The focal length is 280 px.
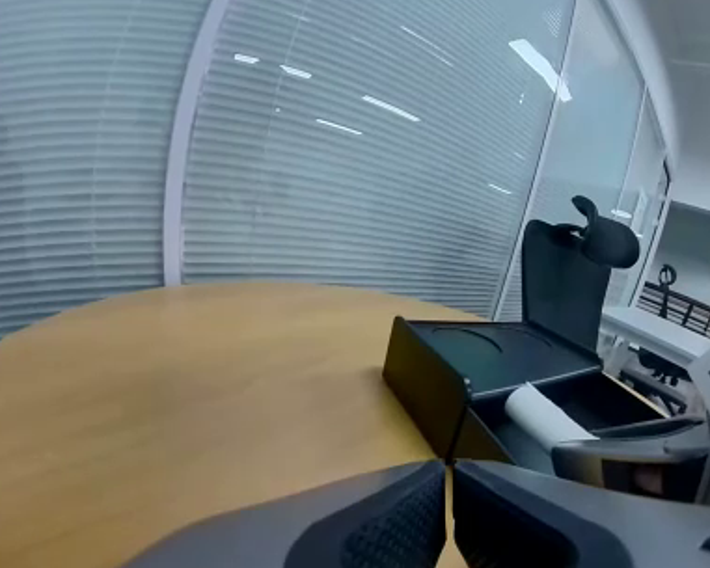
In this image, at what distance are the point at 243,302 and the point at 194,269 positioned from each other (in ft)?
0.58

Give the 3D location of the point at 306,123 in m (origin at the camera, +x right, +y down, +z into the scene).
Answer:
(-0.114, -0.336, 0.593)

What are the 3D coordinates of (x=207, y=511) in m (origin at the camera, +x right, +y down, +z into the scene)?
(-0.103, 0.134, 0.145)

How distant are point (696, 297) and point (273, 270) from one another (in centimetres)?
471.2

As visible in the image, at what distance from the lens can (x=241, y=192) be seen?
0.59 metres

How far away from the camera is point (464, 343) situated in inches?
10.67

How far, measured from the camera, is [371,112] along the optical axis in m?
0.64

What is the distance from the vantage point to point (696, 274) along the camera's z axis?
1977 mm

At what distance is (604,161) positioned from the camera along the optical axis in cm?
112.8

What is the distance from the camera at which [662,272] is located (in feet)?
4.67

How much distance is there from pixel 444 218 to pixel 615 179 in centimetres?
147.7

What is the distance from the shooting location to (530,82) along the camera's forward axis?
773 millimetres

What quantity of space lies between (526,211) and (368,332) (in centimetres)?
89.7

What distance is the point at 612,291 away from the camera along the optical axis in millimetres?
1897

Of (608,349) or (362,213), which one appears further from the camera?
(608,349)

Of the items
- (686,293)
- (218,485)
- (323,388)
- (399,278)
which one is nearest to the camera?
(218,485)

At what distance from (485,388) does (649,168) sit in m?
2.94

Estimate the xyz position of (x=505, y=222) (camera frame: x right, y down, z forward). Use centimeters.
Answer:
(53.5, -24.5, 93.4)

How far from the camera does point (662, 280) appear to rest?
1453 millimetres

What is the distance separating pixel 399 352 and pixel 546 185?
3.627ft

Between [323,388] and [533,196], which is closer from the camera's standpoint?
[323,388]

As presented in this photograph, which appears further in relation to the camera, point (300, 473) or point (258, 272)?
point (258, 272)

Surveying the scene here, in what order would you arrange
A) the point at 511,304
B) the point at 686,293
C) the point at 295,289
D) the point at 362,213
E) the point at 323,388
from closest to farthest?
the point at 323,388, the point at 295,289, the point at 362,213, the point at 511,304, the point at 686,293
